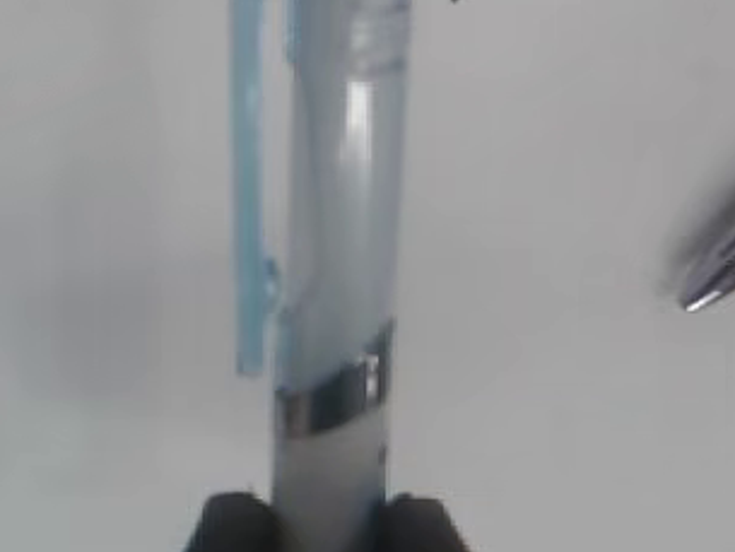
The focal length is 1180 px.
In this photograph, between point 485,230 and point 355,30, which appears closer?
point 355,30

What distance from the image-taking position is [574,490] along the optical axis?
0.699ft

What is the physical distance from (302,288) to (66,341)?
3.61 inches

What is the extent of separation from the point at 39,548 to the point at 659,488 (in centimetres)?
10.9

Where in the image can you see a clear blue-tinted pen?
(338, 218)

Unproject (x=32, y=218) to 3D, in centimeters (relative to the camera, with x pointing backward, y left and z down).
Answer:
(-17.9, 5.1, -0.9)

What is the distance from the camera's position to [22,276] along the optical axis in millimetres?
181

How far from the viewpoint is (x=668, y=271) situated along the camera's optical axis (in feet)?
0.67

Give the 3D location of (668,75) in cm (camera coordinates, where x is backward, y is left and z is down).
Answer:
(-19.1, -4.8, -3.2)

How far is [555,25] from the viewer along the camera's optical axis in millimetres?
185

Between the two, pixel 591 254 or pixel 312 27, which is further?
pixel 591 254

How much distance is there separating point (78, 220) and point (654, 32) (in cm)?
9.4

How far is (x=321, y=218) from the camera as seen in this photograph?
0.337ft

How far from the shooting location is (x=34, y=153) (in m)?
0.18

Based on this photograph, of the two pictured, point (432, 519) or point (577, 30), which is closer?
point (432, 519)

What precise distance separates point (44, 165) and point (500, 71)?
0.234 ft

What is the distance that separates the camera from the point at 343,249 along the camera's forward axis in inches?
4.07

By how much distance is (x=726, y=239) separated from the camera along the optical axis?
0.647 ft
